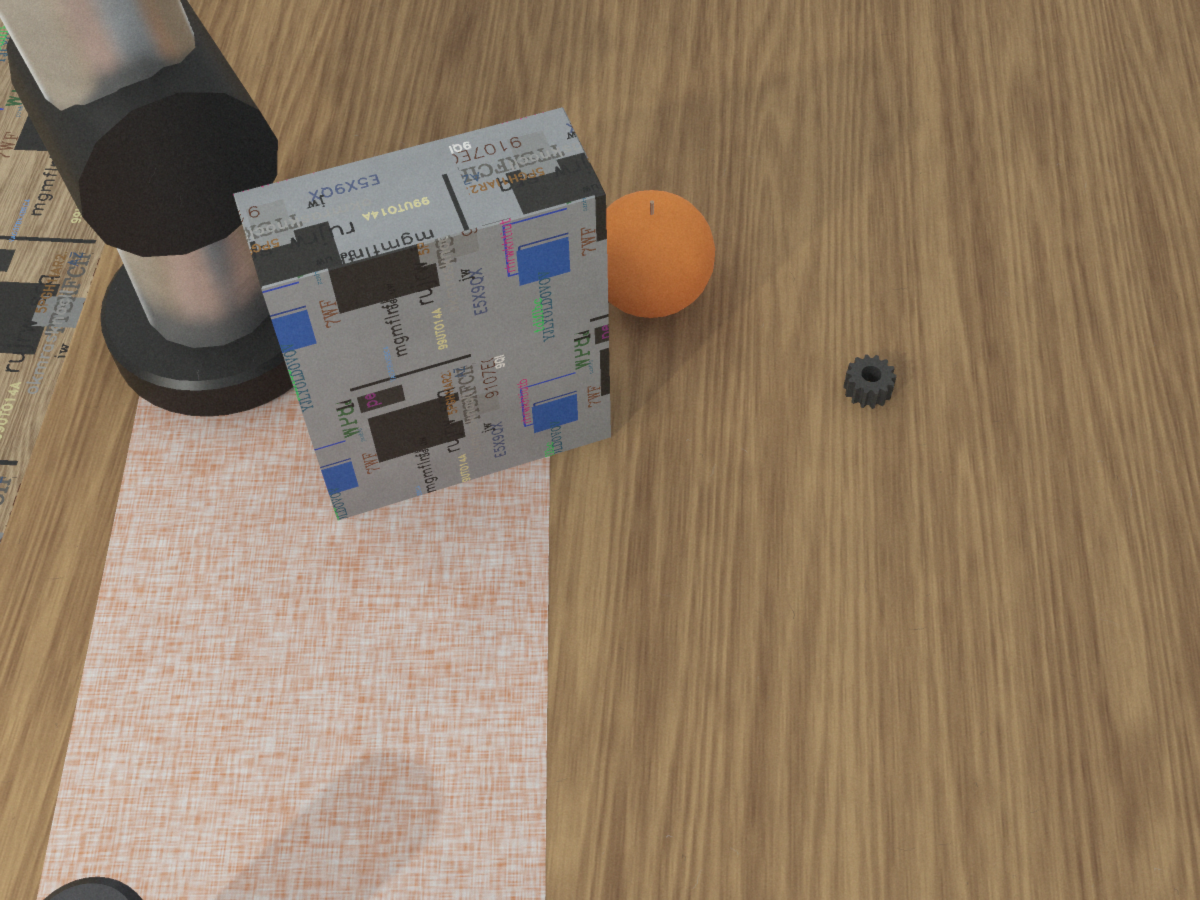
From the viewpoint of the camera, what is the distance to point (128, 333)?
879 mm

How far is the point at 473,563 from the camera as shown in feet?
2.710

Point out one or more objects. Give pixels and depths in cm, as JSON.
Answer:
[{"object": "box", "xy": [440, 307], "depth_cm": 72.3}]

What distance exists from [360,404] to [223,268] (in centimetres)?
13.5

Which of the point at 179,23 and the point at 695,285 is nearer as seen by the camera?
the point at 179,23

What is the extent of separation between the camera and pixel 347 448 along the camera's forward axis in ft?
2.591

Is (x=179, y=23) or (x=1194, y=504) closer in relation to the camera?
(x=179, y=23)

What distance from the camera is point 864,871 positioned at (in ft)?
2.379

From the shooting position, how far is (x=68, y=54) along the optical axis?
0.680 metres

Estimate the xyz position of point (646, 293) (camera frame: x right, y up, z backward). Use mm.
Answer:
(28, 95, -877)

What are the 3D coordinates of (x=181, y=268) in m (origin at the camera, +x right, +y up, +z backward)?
(-0.235, 0.102, -0.813)

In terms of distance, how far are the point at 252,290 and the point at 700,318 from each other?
0.278 meters

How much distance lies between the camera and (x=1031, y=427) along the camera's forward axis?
2.861ft

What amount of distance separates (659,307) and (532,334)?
0.472 feet

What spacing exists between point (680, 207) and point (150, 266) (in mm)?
312

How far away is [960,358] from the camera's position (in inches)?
35.50

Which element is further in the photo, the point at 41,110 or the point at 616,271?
the point at 616,271

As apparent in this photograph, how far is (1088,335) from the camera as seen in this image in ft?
2.985
